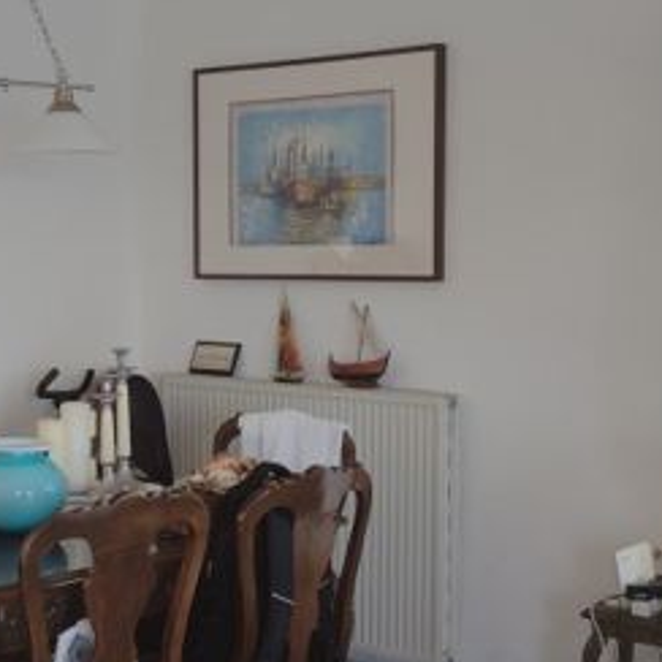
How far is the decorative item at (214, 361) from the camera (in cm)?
571.7
